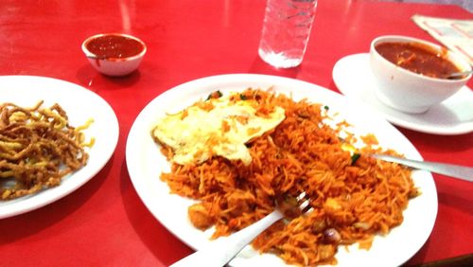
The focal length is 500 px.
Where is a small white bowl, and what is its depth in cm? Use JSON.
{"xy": [114, 53], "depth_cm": 55.9}
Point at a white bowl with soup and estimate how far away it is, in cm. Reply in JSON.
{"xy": [414, 72], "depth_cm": 53.5}
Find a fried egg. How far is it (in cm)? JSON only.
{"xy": [215, 129], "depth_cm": 45.3}
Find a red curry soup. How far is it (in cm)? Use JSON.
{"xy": [418, 59], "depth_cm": 56.3}
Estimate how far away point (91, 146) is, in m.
0.447
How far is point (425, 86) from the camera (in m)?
0.514
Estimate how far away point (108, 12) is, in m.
0.721
